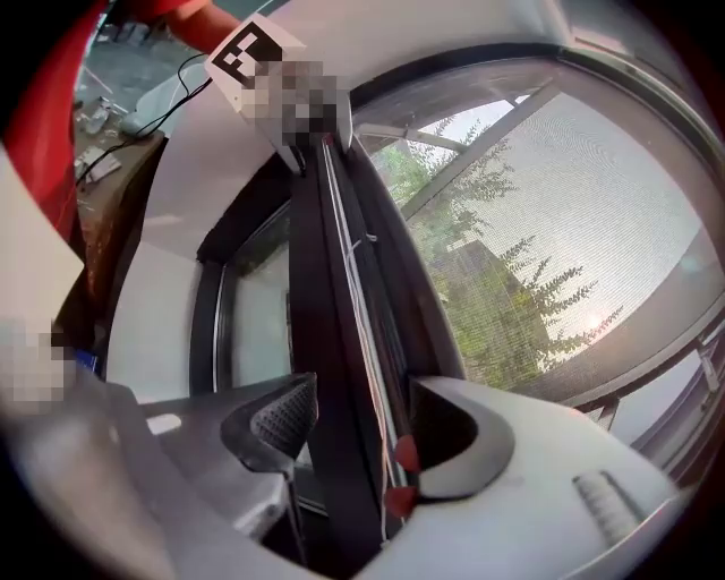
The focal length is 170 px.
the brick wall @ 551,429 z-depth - not in view
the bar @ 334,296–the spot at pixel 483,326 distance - 41.4cm
